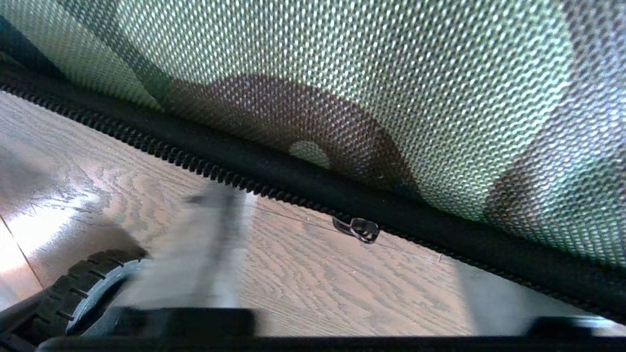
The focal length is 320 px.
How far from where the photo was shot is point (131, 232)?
0.433 m

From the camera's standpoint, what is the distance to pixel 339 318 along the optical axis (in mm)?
344

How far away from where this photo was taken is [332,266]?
30.8cm

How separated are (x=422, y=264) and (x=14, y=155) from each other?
577 mm

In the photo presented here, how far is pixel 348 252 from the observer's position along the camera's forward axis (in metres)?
0.291

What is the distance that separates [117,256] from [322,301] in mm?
271

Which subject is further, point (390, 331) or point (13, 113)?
point (13, 113)

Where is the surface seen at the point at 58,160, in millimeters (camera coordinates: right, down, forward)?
(-345, -23, 418)

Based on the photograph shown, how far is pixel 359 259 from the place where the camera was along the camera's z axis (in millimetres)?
290

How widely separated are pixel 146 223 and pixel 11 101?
23.0 centimetres

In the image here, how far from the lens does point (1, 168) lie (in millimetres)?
494

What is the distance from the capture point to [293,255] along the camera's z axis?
32.2 centimetres

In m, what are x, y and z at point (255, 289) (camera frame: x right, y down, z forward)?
(-0.073, 0.136, 0.380)

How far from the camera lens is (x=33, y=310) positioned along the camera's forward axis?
35.4 centimetres

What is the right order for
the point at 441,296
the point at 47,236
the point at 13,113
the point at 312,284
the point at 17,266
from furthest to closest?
the point at 17,266, the point at 47,236, the point at 13,113, the point at 312,284, the point at 441,296

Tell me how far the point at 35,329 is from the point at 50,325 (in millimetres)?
17

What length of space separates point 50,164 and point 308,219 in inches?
15.41

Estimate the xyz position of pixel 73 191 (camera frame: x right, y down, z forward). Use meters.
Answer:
(-0.344, 0.020, 0.442)

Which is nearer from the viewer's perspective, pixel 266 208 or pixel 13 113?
pixel 266 208

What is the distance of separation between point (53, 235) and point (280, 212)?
48.9 cm

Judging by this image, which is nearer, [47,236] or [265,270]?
[265,270]

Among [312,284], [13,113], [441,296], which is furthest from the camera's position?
[13,113]

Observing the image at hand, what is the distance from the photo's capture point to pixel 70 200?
1.504 feet
